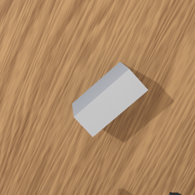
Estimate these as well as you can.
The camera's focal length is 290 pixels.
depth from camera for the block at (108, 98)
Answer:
21.7 centimeters
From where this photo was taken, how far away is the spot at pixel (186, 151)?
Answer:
27.4 centimeters
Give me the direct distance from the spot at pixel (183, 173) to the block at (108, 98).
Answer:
11.3 centimeters
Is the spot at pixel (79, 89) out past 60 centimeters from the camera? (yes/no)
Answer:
No
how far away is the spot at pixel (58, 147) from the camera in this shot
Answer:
25.9 centimeters
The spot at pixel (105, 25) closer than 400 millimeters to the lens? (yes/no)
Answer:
Yes
